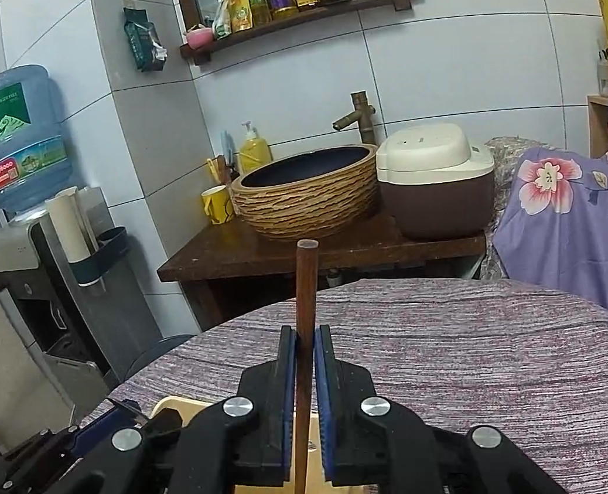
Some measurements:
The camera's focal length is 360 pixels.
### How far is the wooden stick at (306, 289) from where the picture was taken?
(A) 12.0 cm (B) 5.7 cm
(A) 12.0 cm

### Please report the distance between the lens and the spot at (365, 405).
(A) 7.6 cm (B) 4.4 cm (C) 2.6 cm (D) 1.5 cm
(A) 7.6 cm

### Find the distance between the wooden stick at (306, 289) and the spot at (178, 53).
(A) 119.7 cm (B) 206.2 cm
(A) 119.7 cm

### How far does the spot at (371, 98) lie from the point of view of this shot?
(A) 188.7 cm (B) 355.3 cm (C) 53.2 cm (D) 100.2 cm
(D) 100.2 cm

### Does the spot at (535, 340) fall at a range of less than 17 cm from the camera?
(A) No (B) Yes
(A) No

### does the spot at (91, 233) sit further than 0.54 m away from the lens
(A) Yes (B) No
(A) Yes

